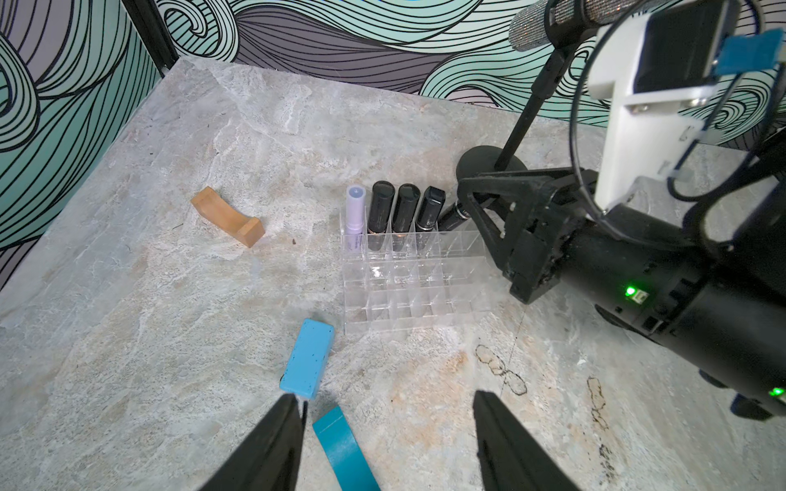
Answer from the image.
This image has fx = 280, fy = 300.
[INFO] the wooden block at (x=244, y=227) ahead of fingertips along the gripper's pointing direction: 20.9 centimeters
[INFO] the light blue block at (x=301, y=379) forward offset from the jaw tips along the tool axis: 9.5 centimeters
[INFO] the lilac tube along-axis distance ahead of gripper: 19.0 centimeters
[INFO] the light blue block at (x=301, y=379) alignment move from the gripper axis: left by 7.1 centimeters, down by 10.3 centimeters
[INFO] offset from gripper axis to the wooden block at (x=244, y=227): left by 15.2 centimeters, down by 2.4 centimeters
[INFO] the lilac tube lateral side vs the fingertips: left
